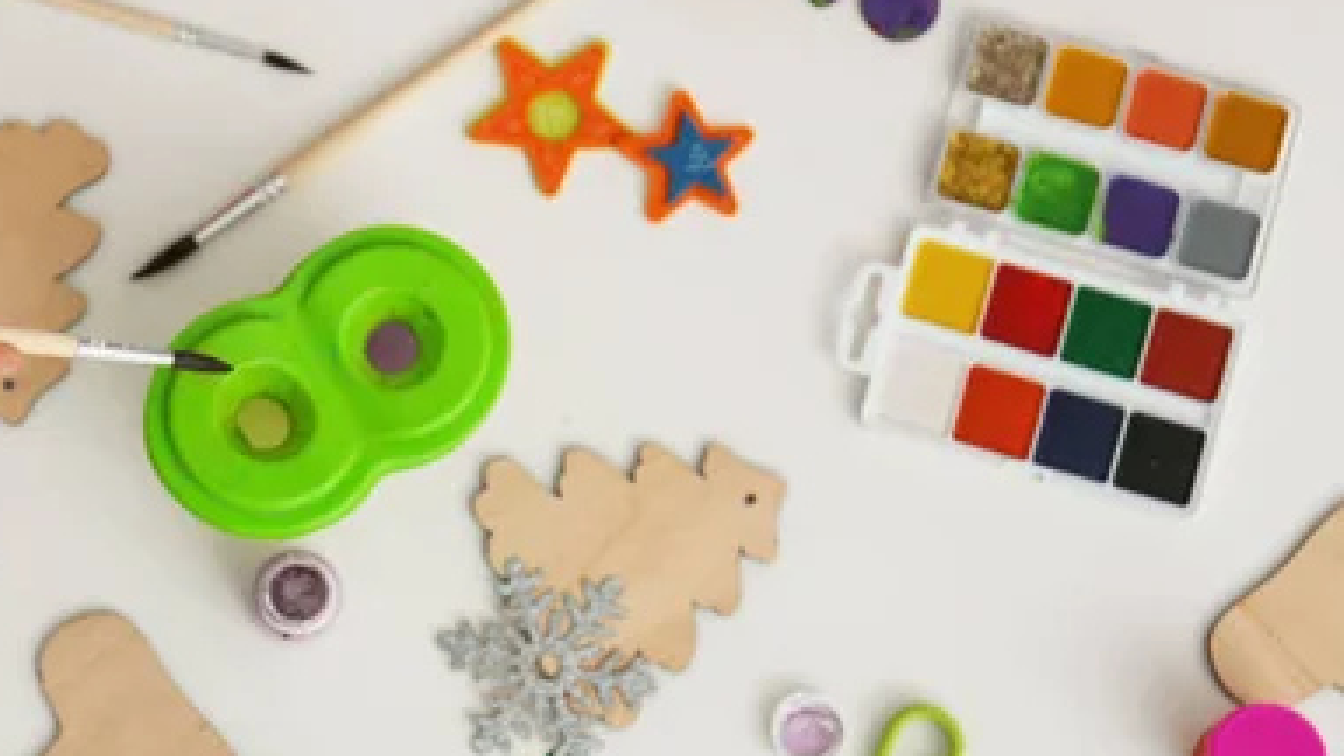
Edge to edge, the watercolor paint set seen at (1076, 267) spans 0.110 metres.
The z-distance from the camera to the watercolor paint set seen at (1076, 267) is 0.937 metres.
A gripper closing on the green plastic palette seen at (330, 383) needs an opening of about 0.067 metres.
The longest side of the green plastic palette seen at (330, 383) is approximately 0.122 metres.
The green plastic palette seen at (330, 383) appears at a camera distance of 0.899 metres.
